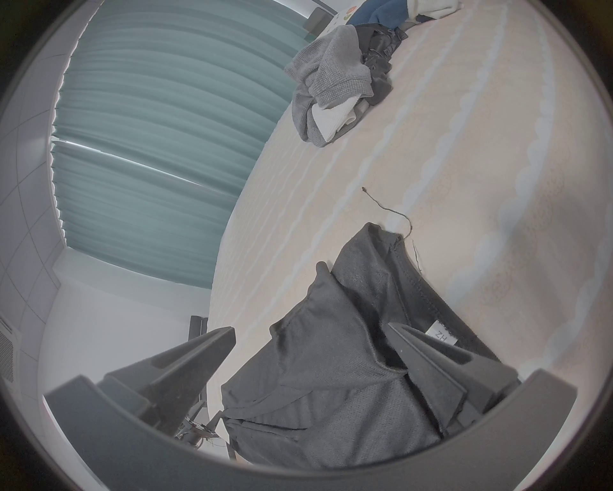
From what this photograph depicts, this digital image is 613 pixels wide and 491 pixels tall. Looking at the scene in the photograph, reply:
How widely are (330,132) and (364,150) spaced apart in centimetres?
8.6

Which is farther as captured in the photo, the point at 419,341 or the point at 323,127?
the point at 323,127

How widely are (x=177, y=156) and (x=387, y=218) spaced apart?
5.633 feet

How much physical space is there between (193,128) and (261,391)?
1.674m

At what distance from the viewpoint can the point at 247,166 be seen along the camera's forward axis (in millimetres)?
1365

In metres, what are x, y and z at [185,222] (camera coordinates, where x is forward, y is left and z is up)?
(1.546, 1.309, 0.257)

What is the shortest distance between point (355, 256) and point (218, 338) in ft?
0.409

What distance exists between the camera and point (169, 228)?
5.016ft

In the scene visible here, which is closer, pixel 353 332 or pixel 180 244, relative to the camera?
pixel 353 332

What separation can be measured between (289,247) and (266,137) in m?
1.348

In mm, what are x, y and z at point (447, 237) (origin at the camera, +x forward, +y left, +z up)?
(100, -105, 7)

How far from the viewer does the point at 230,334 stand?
3.32 inches

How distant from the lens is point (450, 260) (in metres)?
0.095

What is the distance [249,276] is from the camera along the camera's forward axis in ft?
1.436

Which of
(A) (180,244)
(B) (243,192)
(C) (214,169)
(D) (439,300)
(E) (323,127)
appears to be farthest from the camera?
(A) (180,244)

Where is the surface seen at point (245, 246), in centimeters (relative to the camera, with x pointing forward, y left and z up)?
(56.5, 21.3, -0.2)

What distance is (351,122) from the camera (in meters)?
0.226

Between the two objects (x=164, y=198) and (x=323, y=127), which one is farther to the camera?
(x=164, y=198)

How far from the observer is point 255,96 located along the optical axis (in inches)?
39.14

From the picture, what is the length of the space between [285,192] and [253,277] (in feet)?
0.734

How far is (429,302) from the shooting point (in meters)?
0.097

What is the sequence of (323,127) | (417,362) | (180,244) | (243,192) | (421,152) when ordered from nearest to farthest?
(417,362) → (421,152) → (323,127) → (243,192) → (180,244)

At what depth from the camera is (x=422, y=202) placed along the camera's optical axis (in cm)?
12.2
